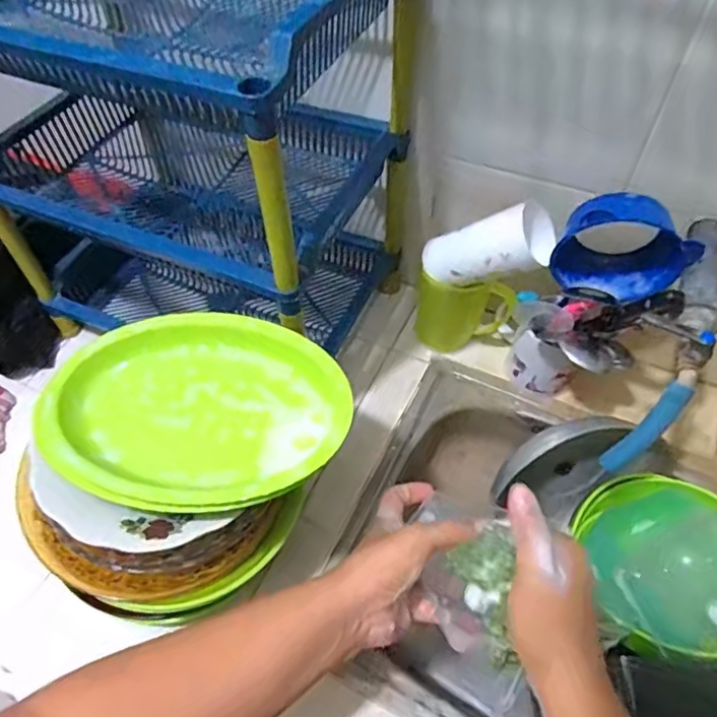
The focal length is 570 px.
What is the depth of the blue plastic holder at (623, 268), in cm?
56.3
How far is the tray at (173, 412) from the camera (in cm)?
44.7
